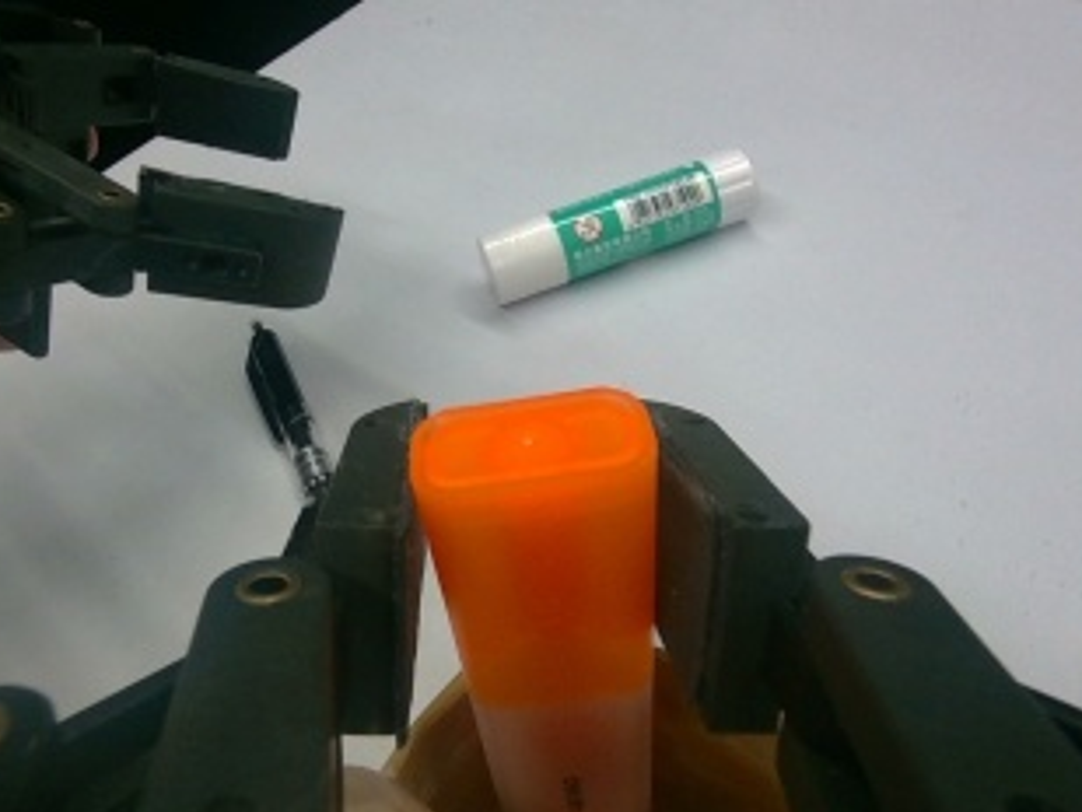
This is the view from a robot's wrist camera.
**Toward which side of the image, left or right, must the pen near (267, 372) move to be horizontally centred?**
Right

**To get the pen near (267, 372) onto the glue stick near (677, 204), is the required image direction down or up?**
Up

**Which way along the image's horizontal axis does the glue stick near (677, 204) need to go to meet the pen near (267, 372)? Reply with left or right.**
Left

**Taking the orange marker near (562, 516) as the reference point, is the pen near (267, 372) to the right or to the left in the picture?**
Left

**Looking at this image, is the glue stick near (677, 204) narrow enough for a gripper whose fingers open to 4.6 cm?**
Yes

